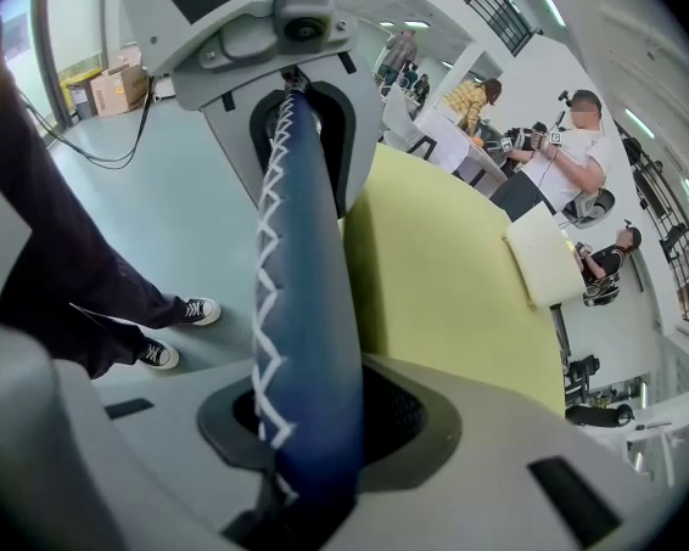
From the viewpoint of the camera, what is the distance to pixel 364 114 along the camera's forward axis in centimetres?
9.7

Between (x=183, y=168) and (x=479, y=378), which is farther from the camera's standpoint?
(x=183, y=168)

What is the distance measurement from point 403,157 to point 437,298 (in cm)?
28.7

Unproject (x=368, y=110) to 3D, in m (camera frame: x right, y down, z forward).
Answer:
(0.017, -0.111, 0.096)

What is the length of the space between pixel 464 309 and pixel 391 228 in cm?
13.7

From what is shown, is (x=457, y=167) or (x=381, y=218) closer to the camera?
(x=381, y=218)

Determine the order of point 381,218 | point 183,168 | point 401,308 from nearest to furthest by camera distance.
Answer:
point 401,308 → point 381,218 → point 183,168

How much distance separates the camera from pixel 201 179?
946mm

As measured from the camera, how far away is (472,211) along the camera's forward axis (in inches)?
13.96

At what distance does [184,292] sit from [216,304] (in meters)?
0.167

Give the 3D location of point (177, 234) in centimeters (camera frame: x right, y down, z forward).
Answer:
(-90.9, -21.2, 76.2)

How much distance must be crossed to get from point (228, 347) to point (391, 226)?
0.841 meters

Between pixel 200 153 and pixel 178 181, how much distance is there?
14.23 inches

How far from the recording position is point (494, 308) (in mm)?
243

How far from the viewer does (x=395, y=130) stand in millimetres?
1029

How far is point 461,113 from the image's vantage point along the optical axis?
55.71 inches

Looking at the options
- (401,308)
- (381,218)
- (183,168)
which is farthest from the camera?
(183,168)

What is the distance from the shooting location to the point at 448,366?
16.4cm

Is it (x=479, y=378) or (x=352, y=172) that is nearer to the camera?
(x=352, y=172)

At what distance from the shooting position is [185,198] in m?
0.853

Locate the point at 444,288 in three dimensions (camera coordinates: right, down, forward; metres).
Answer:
(0.119, 0.017, 0.204)

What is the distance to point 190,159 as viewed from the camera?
0.964 meters

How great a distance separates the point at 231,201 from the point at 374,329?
4.068ft
